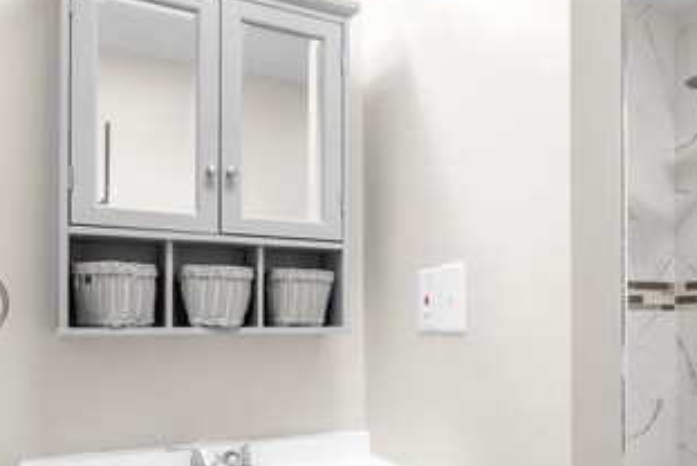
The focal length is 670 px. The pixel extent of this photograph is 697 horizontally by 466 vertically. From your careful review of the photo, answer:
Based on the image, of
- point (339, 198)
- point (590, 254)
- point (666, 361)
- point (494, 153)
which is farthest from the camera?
point (666, 361)

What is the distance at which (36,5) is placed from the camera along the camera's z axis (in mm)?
1565

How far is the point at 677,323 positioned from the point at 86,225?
187cm

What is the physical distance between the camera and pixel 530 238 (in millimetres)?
1155

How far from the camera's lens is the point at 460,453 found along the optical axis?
1300 mm

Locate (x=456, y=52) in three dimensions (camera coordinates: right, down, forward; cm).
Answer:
(23, -37, 143)

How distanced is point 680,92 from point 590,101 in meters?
1.44

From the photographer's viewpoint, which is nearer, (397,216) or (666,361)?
(397,216)

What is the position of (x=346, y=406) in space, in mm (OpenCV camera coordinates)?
(-3, 458, 1713)

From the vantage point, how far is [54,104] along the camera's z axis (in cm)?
156

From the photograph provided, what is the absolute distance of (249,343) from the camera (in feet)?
5.40

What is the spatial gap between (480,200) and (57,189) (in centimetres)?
89

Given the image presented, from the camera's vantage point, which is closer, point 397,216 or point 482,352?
point 482,352

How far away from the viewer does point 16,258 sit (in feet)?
4.86

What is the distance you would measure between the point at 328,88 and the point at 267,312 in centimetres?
54

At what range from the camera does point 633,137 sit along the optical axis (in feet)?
7.23

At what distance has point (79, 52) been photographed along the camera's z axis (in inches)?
56.4

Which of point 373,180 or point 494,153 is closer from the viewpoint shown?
point 494,153

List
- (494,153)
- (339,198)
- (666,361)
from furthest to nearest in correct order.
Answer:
(666,361) → (339,198) → (494,153)

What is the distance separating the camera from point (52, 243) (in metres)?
1.51

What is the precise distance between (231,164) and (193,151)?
0.08m

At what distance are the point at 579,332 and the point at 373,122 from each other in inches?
36.0

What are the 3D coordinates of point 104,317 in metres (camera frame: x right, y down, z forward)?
(-0.48, 0.18, 1.39)
